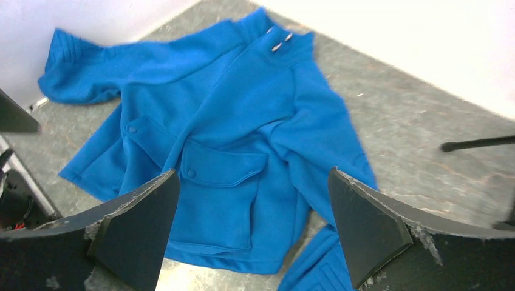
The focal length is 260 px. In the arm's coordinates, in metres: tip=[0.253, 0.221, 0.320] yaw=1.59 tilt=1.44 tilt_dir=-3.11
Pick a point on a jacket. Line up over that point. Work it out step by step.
Jacket: pixel (231, 113)
Spot straight below the gripper: (266, 257)
Gap right in the image ≈ -0.061 m
Gap up in the image ≈ 0.252 m
Image right, in the arm's axes = (cos(yaw), sin(yaw)) = (cos(1.59), sin(1.59)) = (-0.019, 1.000)
Image up, in the arm's axes = (-sin(yaw), cos(yaw)) = (-1.000, -0.019)
Move = gap right × image right + gap up × image up = -0.061 × (-0.019, 1.000) + 0.252 × (-1.000, -0.019) = (-0.251, -0.066) m
Goal = tip + move = (0.253, 0.221) + (-0.251, -0.066) = (0.002, 0.155) m
Length of the move = √((-0.251)² + (-0.066)²) = 0.260 m
Lined up before moving (within 0.02 m)? 0.260 ≥ 0.02, so no
